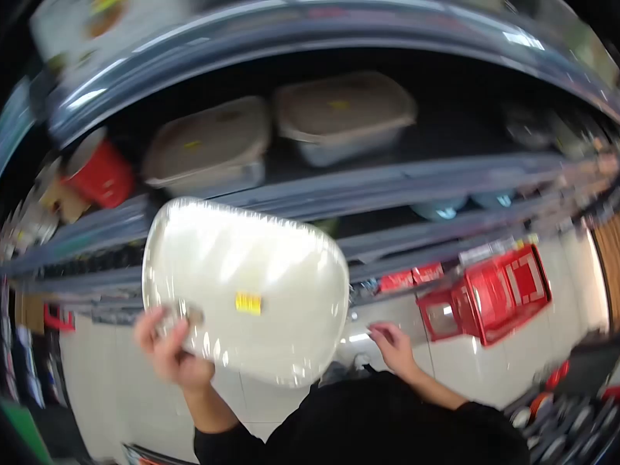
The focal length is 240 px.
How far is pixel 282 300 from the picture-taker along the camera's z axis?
0.17 meters

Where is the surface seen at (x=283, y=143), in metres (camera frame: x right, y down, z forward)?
(-0.034, -0.114, 0.291)

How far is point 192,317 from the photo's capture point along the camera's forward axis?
0.607ft

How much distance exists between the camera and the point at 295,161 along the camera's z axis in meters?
0.32

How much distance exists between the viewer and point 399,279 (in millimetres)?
1101

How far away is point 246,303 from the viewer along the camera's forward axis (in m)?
0.18

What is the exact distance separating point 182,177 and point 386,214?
418 millimetres

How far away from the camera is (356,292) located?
102.6 centimetres

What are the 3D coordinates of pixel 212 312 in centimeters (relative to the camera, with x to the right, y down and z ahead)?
(-8.3, 6.8, 18.4)

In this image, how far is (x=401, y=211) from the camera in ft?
1.70

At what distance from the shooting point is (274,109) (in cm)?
28.2

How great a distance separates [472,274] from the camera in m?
0.92

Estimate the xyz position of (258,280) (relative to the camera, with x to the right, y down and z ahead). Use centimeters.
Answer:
(-3.9, 3.7, 17.6)
